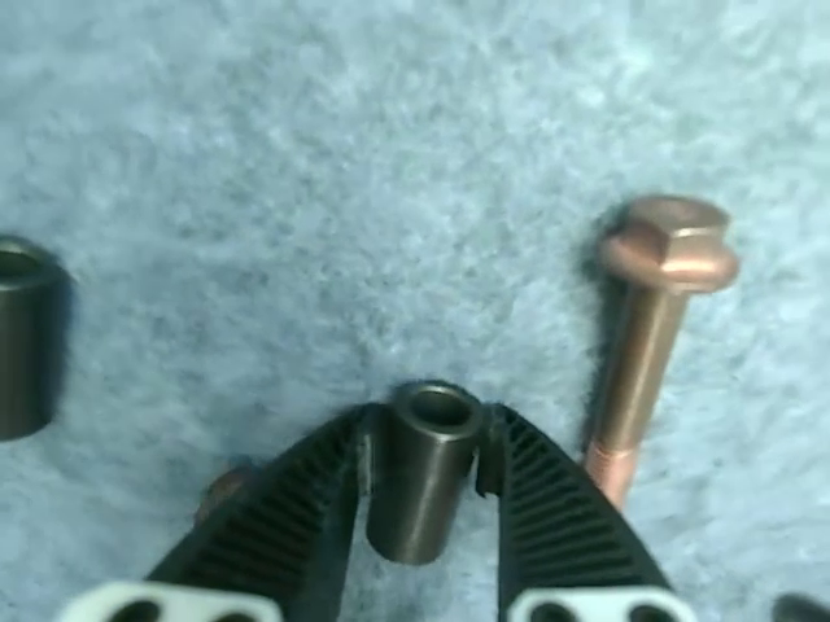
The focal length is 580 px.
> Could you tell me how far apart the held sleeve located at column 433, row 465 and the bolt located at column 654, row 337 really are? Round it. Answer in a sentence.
Taking depth into account, the held sleeve located at column 433, row 465 and the bolt located at column 654, row 337 are 4 cm apart.
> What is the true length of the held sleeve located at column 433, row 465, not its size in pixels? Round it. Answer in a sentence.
The physical length of the held sleeve located at column 433, row 465 comes to roughly 4 cm.
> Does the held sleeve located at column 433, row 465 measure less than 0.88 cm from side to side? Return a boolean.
False
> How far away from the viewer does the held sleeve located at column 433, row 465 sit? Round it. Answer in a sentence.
The distance between the camera and the held sleeve located at column 433, row 465 comes out to 11 cm.
